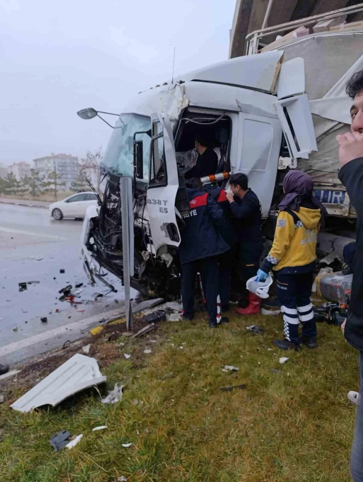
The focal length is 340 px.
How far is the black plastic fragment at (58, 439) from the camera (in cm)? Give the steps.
Edges: (51, 446), (70, 433)
Actual size ~ 15.8 cm
Apparent size = sqrt((70 - 51)**2 + (446 - 433)**2) = 23 px
Depth = focal length * actual size / apparent size = 340 * 15.8 / 23 = 233.6 cm
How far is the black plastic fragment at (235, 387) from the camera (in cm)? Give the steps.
Edges: (220, 390), (246, 385)
Actual size ~ 21.4 cm
Apparent size = sqrt((246 - 220)**2 + (390 - 385)**2) = 26 px
Depth = focal length * actual size / apparent size = 340 * 21.4 / 26 = 279.8 cm
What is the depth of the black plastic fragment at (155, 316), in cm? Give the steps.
Edges: (144, 320), (165, 313)
Actual size ~ 27.4 cm
Apparent size = sqrt((165 - 144)**2 + (320 - 313)**2) = 22 px
Depth = focal length * actual size / apparent size = 340 * 27.4 / 22 = 423.5 cm
